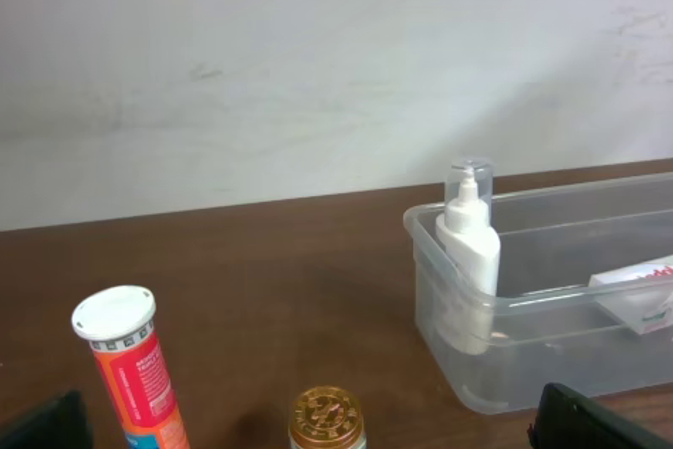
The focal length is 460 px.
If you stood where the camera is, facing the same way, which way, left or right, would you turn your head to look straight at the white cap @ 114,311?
Left.

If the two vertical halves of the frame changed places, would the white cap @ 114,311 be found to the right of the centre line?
Yes.

